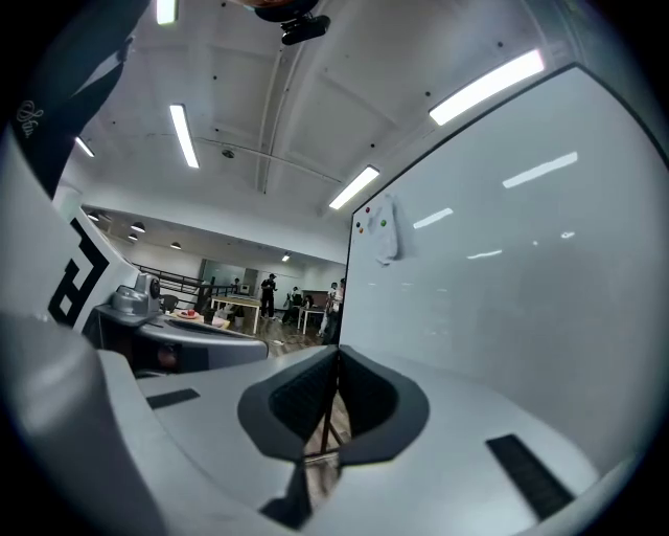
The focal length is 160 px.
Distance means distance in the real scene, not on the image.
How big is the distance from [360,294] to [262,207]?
3.57 m

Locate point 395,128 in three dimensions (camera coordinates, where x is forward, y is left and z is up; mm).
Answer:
(1650, -778, 1898)

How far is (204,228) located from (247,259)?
1.93 metres

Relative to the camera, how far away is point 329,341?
9.702 ft

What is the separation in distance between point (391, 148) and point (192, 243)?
574.8 centimetres

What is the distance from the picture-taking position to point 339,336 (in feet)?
2.81

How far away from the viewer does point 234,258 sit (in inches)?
176.51

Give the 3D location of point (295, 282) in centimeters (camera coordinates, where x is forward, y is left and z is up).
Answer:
(522.5, 144.9, -45.8)

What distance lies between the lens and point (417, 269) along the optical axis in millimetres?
468

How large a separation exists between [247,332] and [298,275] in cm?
244.6

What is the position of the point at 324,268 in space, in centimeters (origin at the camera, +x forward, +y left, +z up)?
(509.3, 43.9, 0.2)

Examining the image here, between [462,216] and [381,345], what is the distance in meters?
0.50

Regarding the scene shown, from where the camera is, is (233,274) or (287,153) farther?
(233,274)

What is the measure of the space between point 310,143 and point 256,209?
77.43 inches

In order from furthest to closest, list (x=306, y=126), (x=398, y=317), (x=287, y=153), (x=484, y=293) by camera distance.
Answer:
1. (x=287, y=153)
2. (x=306, y=126)
3. (x=398, y=317)
4. (x=484, y=293)

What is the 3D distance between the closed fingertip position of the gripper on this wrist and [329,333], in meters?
3.15

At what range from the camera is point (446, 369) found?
0.30m

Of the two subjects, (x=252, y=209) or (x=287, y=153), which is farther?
(x=252, y=209)

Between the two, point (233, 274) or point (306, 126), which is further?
point (233, 274)

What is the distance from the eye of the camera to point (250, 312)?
4078 mm

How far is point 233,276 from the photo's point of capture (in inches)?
177.70

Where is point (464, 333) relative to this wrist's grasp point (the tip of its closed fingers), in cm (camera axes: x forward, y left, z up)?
(18.7, -30.0, -9.7)

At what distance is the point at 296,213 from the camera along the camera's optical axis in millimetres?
3669

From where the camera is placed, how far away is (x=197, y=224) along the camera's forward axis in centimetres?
272.4

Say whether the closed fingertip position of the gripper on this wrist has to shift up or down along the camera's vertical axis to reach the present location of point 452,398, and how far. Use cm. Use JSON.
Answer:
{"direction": "down", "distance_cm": 25.6}

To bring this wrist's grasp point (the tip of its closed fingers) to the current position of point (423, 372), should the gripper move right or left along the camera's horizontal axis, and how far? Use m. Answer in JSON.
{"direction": "right", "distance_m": 0.245}

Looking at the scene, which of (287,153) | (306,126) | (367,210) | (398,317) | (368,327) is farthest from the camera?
(287,153)
